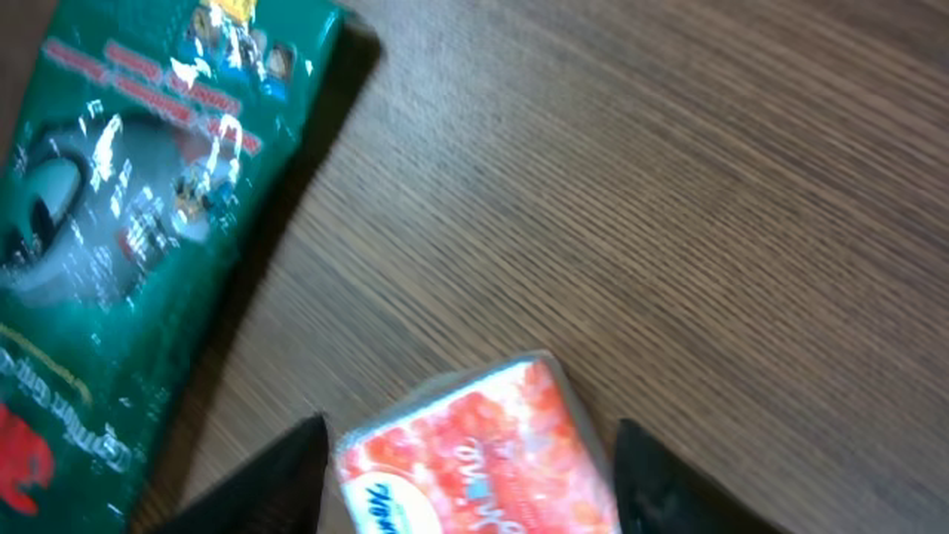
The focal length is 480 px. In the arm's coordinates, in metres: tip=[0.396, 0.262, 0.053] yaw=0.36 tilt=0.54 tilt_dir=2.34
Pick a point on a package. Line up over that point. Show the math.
Package: pixel (175, 82)
Going straight down, the gripper lands at: (504, 400)
Error right in the image ~ -0.129 m
Error up in the image ~ 0.111 m
Image right, in the arm's axes = (cos(yaw), sin(yaw)) = (cos(0.36), sin(0.36)) = (0.936, 0.352)
Image up, in the arm's axes = (-sin(yaw), cos(yaw)) = (-0.352, 0.936)
Move = error right * image right + error up * image up = -0.129 * (0.936, 0.352) + 0.111 * (-0.352, 0.936) = (-0.160, 0.058) m
New position = tip + move = (0.396, 0.262) + (-0.160, 0.058) = (0.236, 0.320) m
Length of the move = sqrt((-0.160)**2 + 0.058**2) = 0.170 m
Lined up already (within 0.02 m)? 0.170 >= 0.02, so no
